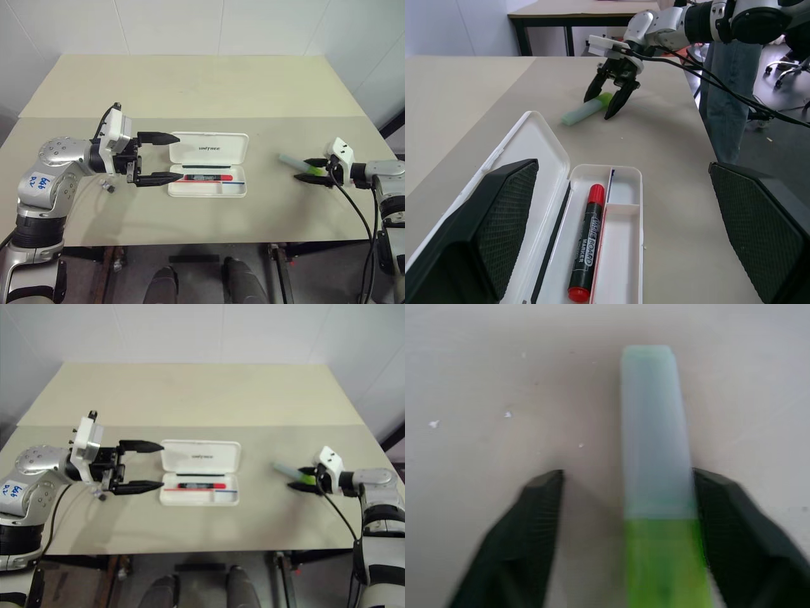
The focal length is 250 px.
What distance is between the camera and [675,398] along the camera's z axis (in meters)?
0.105

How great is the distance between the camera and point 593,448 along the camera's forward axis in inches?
4.26

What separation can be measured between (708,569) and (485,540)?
6.7 centimetres

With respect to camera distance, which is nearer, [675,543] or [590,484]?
[675,543]

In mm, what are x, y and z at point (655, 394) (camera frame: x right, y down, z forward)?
(21, -25, 102)

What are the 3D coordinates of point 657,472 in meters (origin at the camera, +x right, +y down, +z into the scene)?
(0.019, 0.006, 0.090)

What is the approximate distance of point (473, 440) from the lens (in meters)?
0.109

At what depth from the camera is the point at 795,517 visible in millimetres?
101

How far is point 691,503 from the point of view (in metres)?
0.086

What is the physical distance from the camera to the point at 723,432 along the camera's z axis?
110mm

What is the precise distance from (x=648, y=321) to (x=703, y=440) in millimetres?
75

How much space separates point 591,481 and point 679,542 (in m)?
0.041

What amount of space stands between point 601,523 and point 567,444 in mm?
37

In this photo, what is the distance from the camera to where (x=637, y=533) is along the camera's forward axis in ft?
0.268

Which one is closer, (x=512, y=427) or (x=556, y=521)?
(x=556, y=521)

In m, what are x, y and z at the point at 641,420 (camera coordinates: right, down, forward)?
(0.015, -0.014, 0.099)

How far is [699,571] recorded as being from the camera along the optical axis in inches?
3.09

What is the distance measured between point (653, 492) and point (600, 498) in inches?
0.90

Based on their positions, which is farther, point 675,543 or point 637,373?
point 637,373

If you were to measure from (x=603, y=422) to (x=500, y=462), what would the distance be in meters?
0.048

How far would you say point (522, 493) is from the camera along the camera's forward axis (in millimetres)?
76
